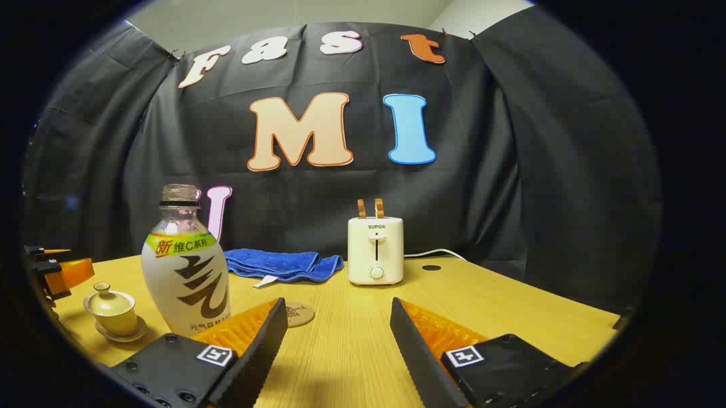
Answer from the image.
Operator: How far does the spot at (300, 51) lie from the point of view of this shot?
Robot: The spot at (300, 51) sits about 80.0 centimeters away.
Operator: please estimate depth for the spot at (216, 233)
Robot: Somewhere near 73.2 centimeters.
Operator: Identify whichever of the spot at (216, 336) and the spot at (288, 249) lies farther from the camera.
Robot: The more distant is the spot at (288, 249).
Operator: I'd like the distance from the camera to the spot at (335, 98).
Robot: The camera is 79.4 centimeters from the spot at (335, 98).
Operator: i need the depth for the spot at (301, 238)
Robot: 80.3 centimeters from the camera.
